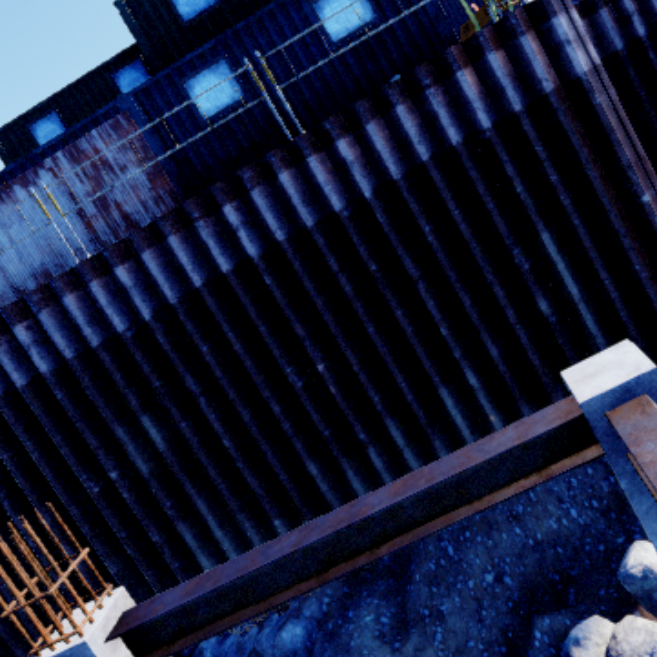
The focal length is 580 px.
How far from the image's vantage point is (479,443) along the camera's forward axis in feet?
15.6

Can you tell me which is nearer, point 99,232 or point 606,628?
point 606,628

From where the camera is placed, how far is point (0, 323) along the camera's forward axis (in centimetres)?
1025

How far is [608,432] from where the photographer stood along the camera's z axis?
414 cm

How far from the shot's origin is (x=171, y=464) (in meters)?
10.4

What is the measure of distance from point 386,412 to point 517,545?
107 inches

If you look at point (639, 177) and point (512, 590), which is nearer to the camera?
point (639, 177)

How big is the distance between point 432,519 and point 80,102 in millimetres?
15793

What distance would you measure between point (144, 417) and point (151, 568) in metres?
2.78

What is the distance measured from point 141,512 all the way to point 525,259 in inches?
299

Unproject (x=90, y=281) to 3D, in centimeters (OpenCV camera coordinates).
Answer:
(-368, -82, 961)

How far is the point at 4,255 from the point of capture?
1251cm

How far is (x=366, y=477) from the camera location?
32.8ft

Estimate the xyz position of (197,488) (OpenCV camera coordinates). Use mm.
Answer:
(-2097, 2554, 10479)

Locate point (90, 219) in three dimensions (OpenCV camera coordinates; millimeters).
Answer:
(-4645, -2250, 11951)

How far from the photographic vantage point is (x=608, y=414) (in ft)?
13.3

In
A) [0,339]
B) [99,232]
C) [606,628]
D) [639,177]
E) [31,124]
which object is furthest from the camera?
[31,124]

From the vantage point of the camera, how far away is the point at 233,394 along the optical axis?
9804 mm

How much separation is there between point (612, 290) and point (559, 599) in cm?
440

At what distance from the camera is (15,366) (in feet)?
33.9

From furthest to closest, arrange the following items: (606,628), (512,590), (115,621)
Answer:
(512,590) → (606,628) → (115,621)

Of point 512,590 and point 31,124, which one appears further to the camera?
point 31,124

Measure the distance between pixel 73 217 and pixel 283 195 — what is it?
539 cm
